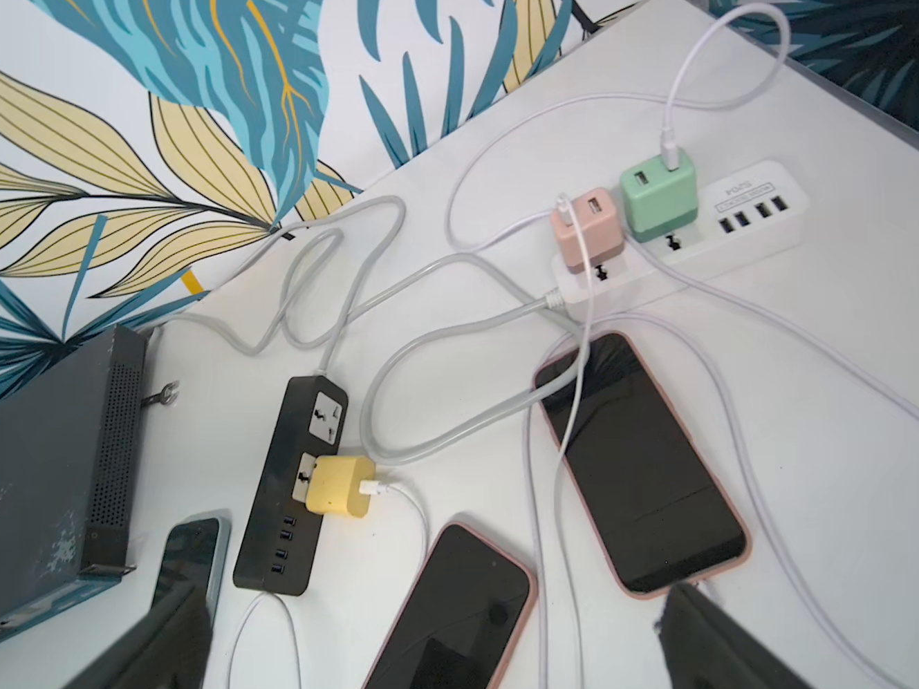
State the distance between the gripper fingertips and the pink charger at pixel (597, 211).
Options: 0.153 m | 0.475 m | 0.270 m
0.270 m
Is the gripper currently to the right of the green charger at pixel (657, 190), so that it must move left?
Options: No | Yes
No
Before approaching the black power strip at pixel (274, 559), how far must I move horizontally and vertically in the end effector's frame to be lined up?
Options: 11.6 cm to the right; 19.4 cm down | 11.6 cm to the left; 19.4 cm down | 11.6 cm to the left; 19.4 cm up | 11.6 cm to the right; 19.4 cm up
11.6 cm to the left; 19.4 cm down
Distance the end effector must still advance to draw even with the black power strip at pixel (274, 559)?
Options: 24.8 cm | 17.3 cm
17.3 cm
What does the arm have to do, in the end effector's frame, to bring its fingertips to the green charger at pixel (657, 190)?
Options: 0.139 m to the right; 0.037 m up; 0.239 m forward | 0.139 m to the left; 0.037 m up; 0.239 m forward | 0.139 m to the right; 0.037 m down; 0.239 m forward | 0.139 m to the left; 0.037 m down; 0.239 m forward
0.139 m to the right; 0.037 m up; 0.239 m forward
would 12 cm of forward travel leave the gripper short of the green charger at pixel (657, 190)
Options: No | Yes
Yes
